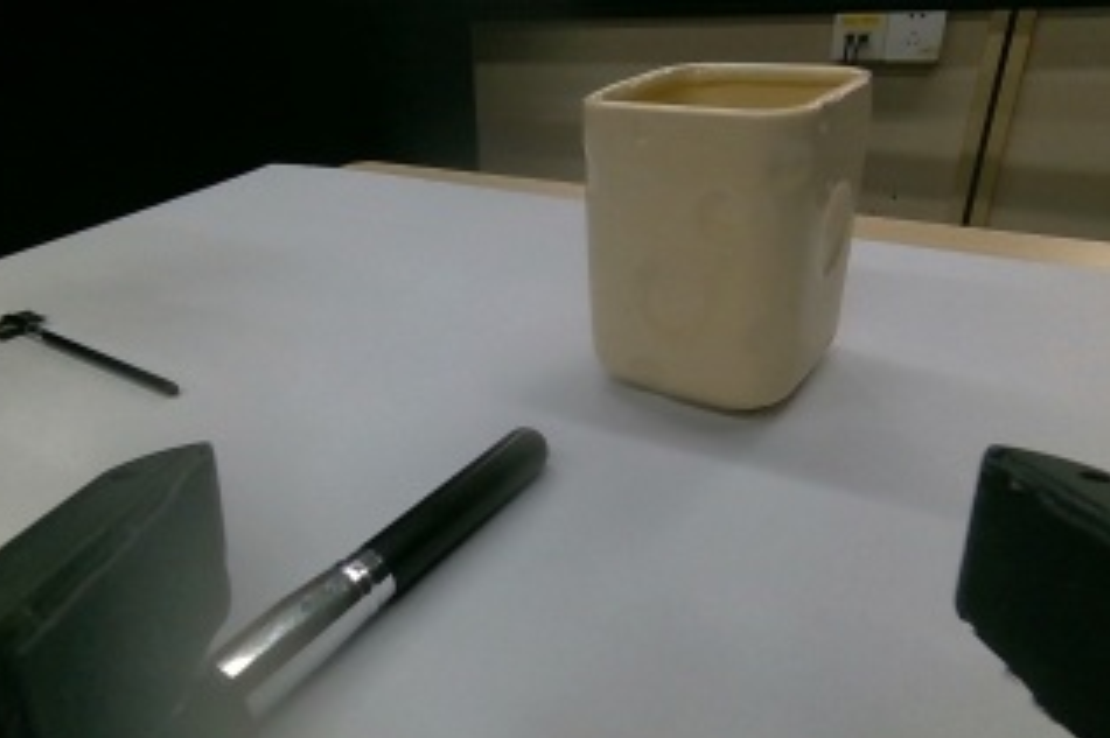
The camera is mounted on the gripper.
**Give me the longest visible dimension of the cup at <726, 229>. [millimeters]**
around 134mm

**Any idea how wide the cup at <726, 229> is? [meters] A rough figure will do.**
Around 0.09m, I'd say.

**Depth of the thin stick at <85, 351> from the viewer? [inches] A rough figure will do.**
Approximately 15in.

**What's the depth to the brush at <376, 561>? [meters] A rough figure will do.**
Maybe 0.21m.

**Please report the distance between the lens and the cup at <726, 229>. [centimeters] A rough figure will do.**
The depth is 24cm.

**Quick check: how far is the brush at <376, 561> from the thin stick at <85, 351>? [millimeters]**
Around 247mm, point to point.

